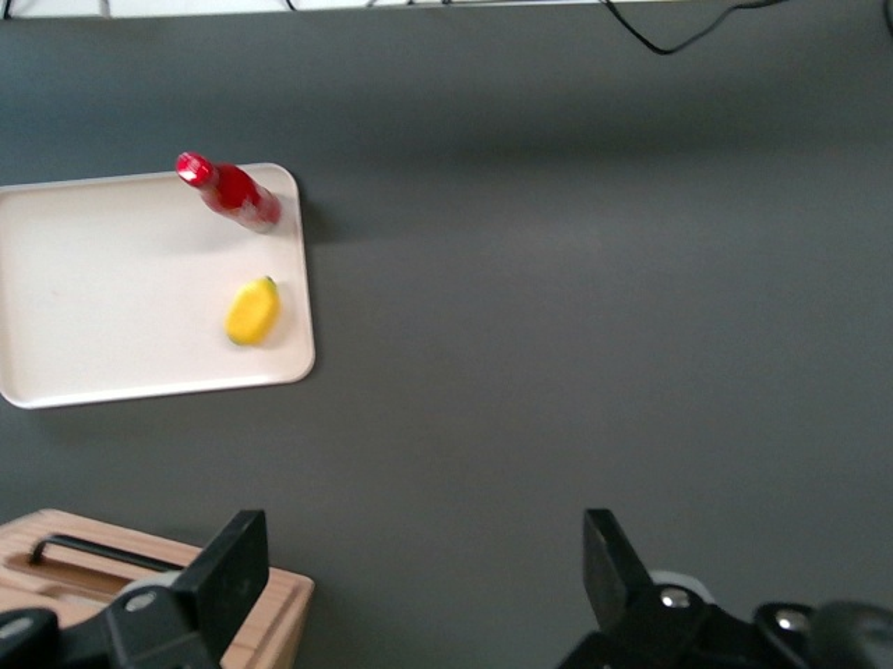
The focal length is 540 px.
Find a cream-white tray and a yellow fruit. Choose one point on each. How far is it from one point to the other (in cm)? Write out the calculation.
Cream-white tray: pixel (112, 293), depth ≈ 64.9 cm
Yellow fruit: pixel (254, 312), depth ≈ 63.0 cm
Gap in the image plane ≈ 18.4 cm
Depth gap = 64.9 - 63.0 = 1.9 cm
Distance = sqrt(gap in the image plane^2 + depth gap^2) = sqrt(18.4^2 + 1.9^2) = 18.5 cm
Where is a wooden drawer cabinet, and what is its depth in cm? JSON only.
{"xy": [283, 611], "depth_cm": 55.7}
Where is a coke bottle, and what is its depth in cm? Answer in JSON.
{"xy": [229, 193], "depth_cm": 52.6}
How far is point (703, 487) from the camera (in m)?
0.68
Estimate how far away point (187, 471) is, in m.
0.65
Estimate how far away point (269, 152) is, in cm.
66.1
